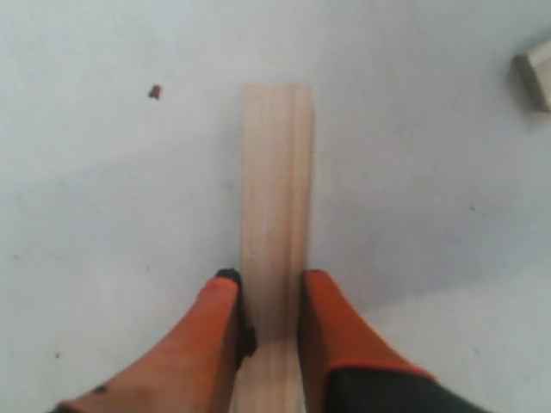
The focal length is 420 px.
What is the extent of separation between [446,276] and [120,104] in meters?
0.107

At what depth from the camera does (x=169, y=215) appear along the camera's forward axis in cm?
12.1

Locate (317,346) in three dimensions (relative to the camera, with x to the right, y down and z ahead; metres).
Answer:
(0.008, 0.029, 0.079)

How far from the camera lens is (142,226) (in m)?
0.122

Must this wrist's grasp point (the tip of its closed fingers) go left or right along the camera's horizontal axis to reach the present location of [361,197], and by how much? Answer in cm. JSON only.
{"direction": "right", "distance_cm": 2.6}

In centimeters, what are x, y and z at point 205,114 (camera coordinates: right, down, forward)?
(-1.9, -2.1, 11.6)

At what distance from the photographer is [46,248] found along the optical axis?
12.1 centimetres

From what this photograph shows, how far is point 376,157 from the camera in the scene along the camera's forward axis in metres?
0.122

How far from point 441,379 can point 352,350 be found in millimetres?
79

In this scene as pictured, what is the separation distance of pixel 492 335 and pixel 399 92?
81 millimetres

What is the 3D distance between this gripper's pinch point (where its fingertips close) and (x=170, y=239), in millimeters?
34

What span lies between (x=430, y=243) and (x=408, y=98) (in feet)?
0.143

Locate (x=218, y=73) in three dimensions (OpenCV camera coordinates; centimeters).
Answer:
(-1.5, -3.1, 11.5)

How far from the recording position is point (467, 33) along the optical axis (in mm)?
117

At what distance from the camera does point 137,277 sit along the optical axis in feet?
0.408

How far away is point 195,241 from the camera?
12.3 cm

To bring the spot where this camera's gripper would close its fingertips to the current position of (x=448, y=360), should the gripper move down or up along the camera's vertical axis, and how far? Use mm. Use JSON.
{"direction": "down", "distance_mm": 21}

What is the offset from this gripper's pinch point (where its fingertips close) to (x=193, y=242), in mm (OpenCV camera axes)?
(-23, -17, 3)

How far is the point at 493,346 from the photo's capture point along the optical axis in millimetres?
132

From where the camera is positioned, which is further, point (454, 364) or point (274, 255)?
point (454, 364)

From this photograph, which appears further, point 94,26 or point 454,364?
point 454,364

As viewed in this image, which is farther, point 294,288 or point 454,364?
point 454,364

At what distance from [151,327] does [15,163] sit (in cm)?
6.0

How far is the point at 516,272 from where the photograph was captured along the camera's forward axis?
0.132 meters
